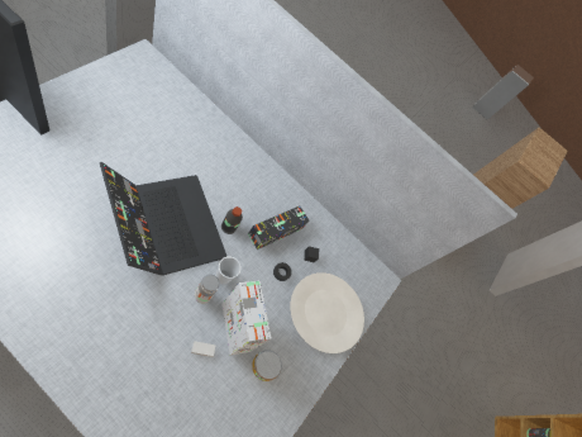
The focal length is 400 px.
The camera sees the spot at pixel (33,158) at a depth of 4.0 feet.
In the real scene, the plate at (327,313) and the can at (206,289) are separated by 1.5 feet, point to point.
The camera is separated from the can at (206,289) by 3.7 feet.
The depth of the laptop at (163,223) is 4.2 feet.
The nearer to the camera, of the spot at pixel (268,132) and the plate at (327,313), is the plate at (327,313).
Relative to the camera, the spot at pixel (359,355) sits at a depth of 7.3 feet.
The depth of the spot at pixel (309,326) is 4.3 feet.
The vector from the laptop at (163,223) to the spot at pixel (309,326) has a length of 1.9 feet.
